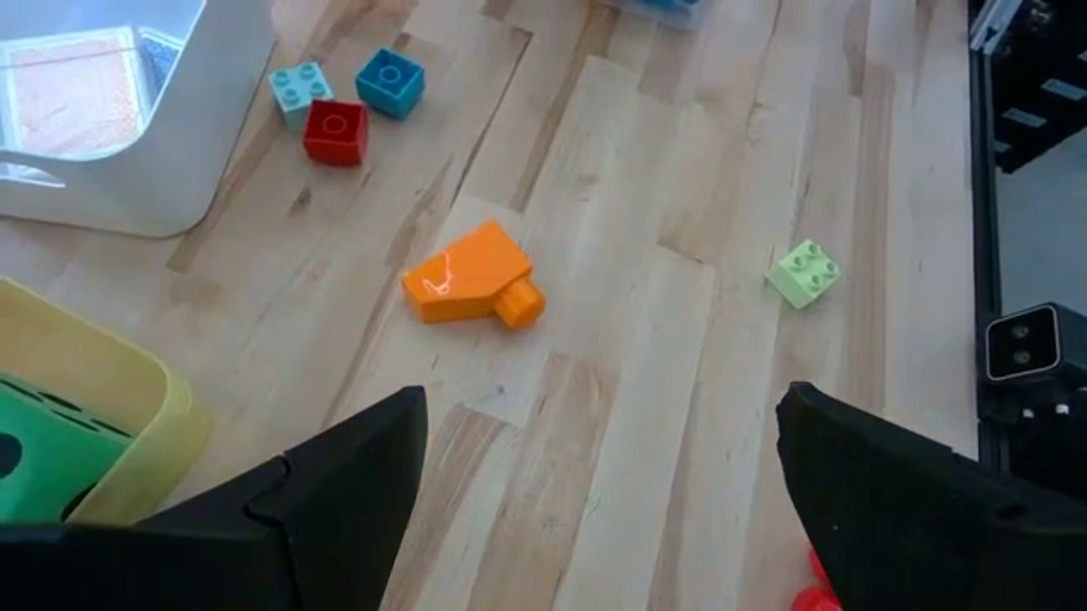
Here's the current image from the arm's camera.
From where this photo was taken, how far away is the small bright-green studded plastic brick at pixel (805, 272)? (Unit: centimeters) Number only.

34.7

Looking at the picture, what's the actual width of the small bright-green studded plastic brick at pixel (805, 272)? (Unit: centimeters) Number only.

3.8

